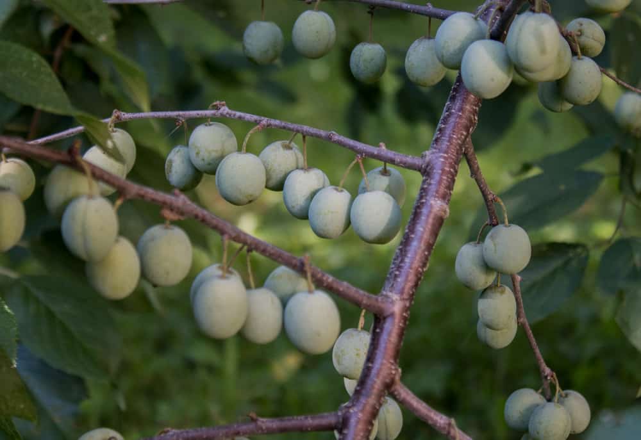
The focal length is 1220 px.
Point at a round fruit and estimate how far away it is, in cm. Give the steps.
Position in the image: (220, 306)
Opposite edges: (215, 338), (226, 275)
Apparent span = √((226 − 215)² + (338 − 275)²) = 64 px
True span ≈ 2.8 cm
Depth = focal length × true span ÷ apparent span = 1220 × 2.8 ÷ 64 = 53.4 cm
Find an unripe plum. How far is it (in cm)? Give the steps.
Position in the image: (312, 321)
Opposite edges: (306, 291), (319, 353)
Apparent span = √((319 − 306)² + (353 − 291)²) = 63 px
True span ≈ 2.9 cm
Depth = focal length × true span ÷ apparent span = 1220 × 2.9 ÷ 63 = 56.2 cm
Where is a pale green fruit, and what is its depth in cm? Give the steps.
Position in the image: (90, 227)
Opposite edges: (89, 196), (90, 260)
Apparent span = √((90 − 89)² + (260 − 196)²) = 64 px
True span ≈ 2.7 cm
Depth = focal length × true span ÷ apparent span = 1220 × 2.7 ÷ 64 = 51.5 cm
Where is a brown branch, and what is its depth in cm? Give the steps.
Position in the image: (531, 337)
Opposite edges: (511, 275), (549, 398)
Apparent span = √((549 − 511)² + (398 − 275)²) = 129 px
True span ≈ 6.7 cm
Depth = focal length × true span ÷ apparent span = 1220 × 6.7 ÷ 129 = 63.4 cm
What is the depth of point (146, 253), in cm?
54.1
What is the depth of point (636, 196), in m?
0.859
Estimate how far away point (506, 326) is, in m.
0.632
